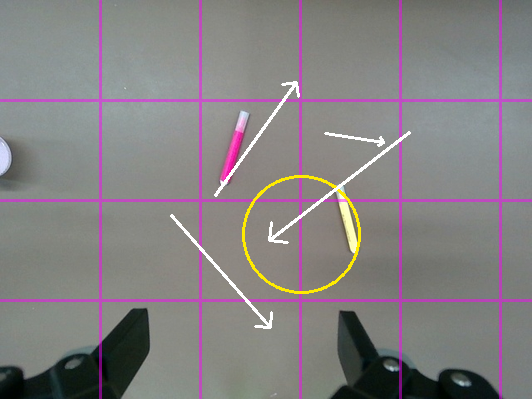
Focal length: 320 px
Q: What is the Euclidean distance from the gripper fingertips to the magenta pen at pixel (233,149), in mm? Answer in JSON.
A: {"result_mm": 436}
